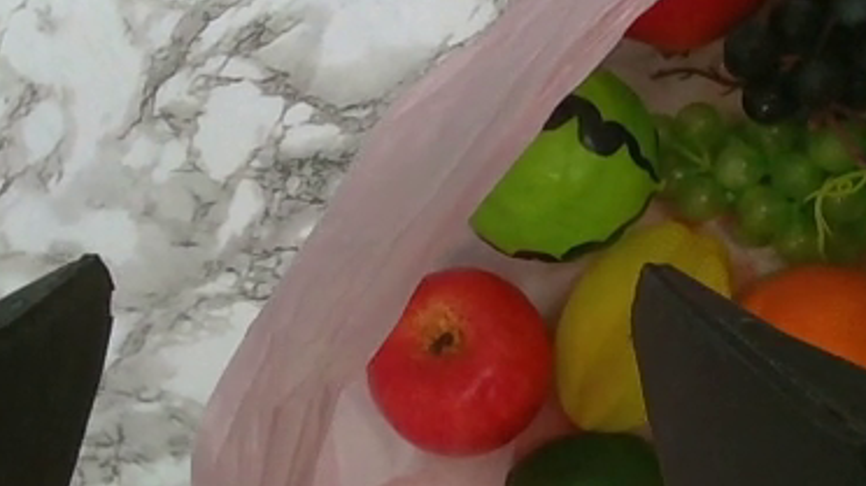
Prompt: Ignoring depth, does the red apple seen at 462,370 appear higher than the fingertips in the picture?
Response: no

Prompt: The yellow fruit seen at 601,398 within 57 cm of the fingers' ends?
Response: yes

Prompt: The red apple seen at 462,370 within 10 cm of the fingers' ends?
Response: no

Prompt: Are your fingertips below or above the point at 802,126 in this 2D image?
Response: below

